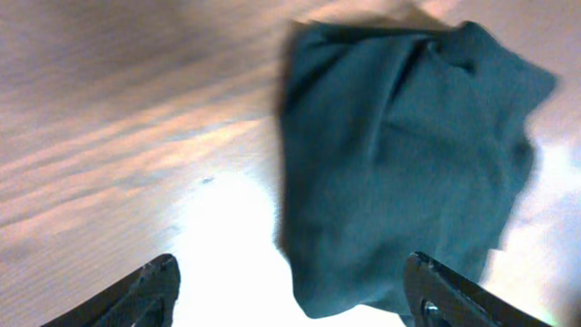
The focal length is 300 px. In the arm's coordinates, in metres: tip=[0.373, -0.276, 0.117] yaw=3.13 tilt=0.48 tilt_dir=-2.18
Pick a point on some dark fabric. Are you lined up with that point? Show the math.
Dark fabric: at (410, 101)
Where the gripper would land: (242, 199)
Gap right in the picture ≈ 0.098 m
Gap up in the picture ≈ 0.068 m
Picture right, in the arm's axes = (cos(yaw), sin(yaw)) = (cos(3.13), sin(3.13)) = (-1.000, 0.012)
Picture up, in the arm's axes = (-sin(yaw), cos(yaw)) = (-0.012, -1.000)
Move = gap right × picture right + gap up × picture up = 0.098 × (-1.000, 0.012) + 0.068 × (-0.012, -1.000) = (-0.099, -0.067) m
Target = tip + move = (0.373, -0.276) + (-0.099, -0.067) = (0.274, -0.343) m
Distance to move = √((-0.099)² + (-0.067)²) = 0.120 m
Lined up (within 0.02 m)? 0.120 ≥ 0.02, so no
